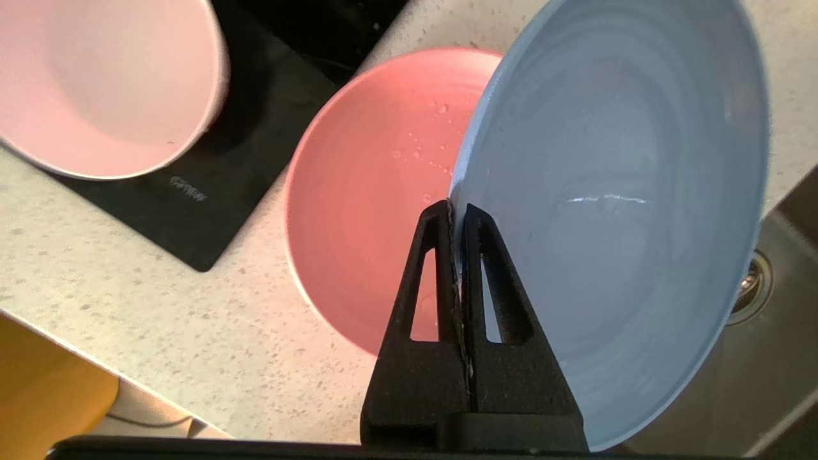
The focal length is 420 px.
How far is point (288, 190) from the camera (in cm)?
23.8
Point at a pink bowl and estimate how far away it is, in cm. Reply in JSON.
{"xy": [376, 154], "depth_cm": 25.9}
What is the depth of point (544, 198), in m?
0.177
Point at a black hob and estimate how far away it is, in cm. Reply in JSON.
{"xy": [299, 43], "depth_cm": 24.2}
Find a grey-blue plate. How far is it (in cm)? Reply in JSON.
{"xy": [611, 167], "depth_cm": 18.7}
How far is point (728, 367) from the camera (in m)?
0.601
